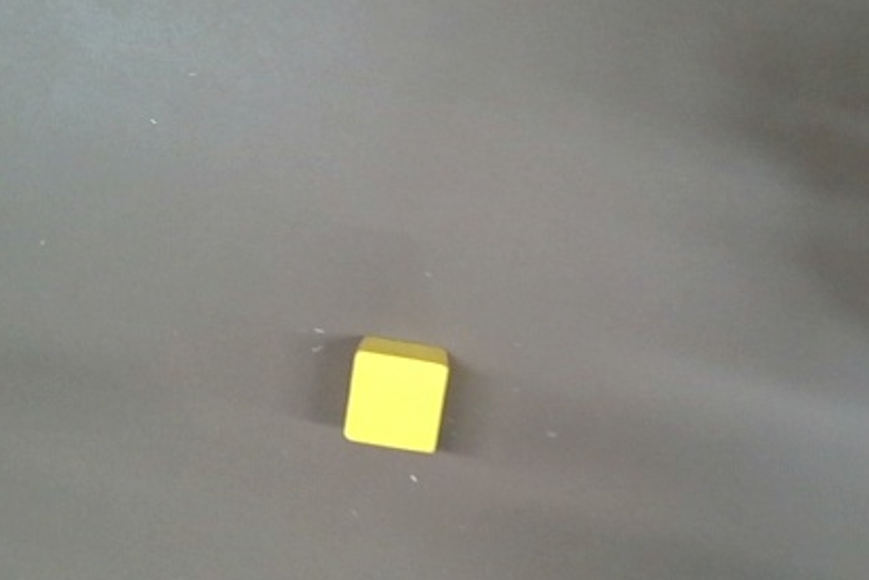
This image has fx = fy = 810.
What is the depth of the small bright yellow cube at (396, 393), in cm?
43.1
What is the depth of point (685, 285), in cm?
47.2
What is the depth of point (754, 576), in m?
0.503
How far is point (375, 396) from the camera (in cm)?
43.1
